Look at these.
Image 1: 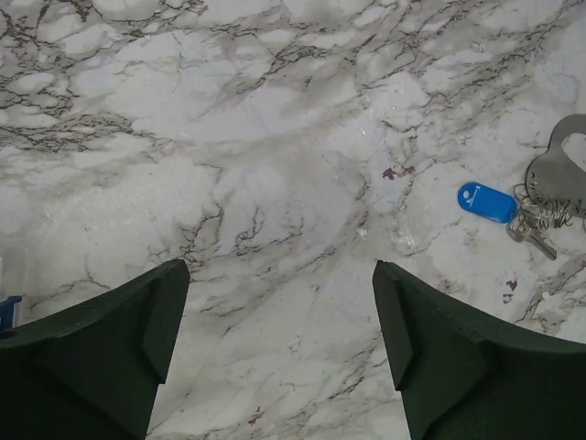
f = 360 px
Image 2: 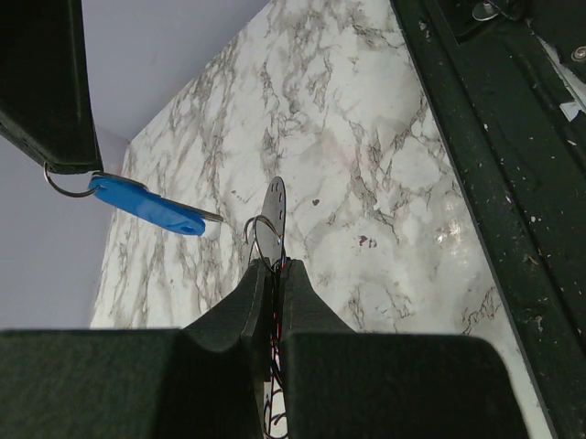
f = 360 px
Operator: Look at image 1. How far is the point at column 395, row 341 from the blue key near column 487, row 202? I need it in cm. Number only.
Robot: 19.1
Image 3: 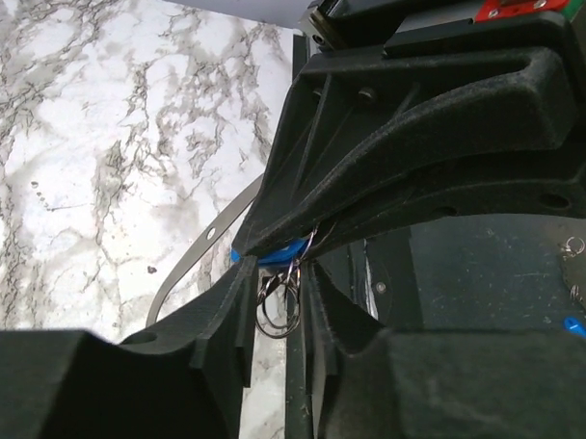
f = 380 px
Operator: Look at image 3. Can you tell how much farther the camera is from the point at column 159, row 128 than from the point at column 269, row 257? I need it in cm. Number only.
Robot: 31.8
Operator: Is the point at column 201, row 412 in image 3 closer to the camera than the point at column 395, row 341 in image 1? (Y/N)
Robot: Y.
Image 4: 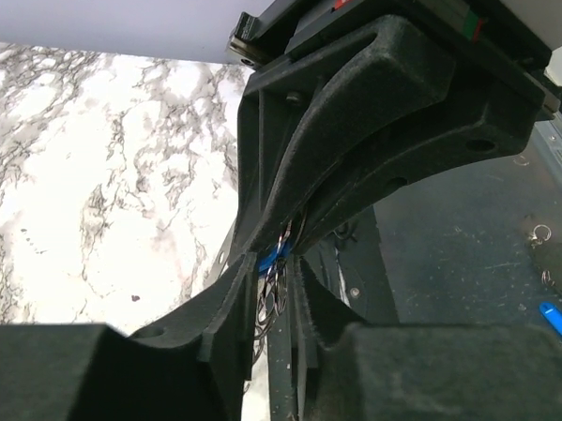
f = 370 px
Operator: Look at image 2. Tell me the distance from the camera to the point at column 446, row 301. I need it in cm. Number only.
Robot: 26.2
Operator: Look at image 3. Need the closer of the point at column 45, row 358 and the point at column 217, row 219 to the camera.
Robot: point at column 45, row 358
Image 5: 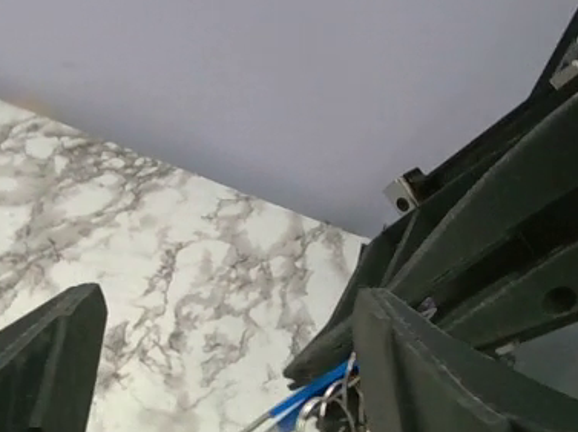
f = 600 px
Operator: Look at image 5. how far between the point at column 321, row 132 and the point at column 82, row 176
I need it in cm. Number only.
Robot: 30.8
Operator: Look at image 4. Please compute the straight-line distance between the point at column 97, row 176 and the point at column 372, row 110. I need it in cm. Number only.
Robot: 46.9
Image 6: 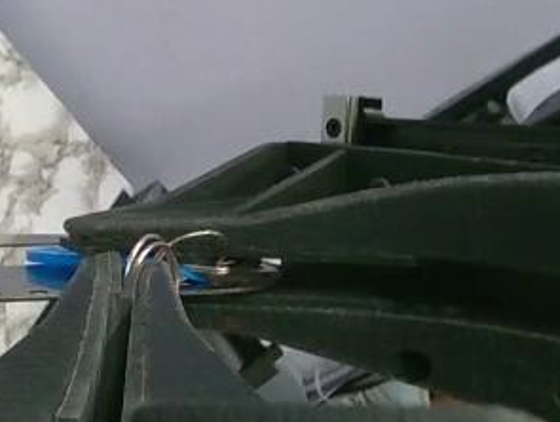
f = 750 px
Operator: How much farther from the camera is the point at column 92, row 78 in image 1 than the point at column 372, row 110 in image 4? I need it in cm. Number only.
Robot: 12.8
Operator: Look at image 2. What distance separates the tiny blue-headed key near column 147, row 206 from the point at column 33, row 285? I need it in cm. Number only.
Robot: 69.3
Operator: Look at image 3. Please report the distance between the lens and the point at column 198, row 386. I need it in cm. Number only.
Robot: 6.2
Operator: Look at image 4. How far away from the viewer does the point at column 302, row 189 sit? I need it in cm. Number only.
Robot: 12.8
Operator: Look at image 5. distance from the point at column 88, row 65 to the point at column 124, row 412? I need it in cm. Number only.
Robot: 50.3
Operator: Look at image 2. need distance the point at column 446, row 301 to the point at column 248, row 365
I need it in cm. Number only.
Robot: 23.1
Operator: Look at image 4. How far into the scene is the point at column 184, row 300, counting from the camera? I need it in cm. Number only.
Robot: 40.0
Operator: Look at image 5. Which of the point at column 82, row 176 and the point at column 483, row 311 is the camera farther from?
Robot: point at column 82, row 176
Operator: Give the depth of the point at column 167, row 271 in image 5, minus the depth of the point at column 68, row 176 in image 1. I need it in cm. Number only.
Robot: 41.7
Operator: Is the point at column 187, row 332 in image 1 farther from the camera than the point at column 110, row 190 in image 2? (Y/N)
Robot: Y.
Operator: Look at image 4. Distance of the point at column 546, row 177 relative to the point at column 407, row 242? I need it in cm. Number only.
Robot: 32.3
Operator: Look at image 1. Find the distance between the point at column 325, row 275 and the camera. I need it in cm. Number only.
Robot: 25.7
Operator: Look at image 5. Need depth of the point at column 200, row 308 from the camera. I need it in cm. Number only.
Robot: 61.3
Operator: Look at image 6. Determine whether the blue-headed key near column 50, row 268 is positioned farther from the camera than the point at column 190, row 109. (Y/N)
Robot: N.
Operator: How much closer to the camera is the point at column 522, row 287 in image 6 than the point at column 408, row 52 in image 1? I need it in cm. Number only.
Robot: 7.4
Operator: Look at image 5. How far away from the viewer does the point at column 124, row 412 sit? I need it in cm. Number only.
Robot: 48.7
